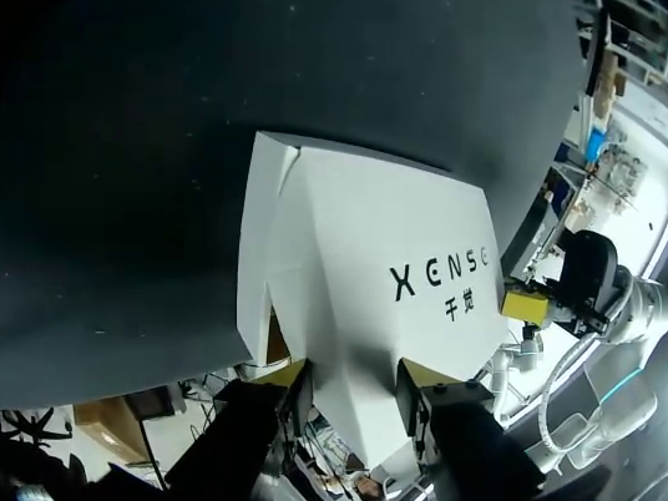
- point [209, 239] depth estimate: 13.6 cm
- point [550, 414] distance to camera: 259.0 cm
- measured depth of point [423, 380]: 8.8 cm
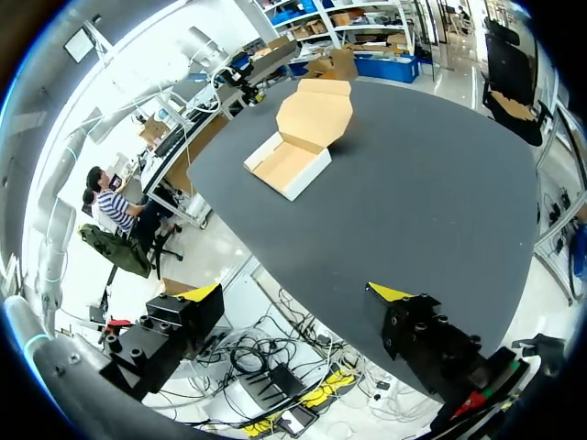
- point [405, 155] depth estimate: 35.9 cm
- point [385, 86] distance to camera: 50.1 cm
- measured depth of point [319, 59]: 176.1 cm
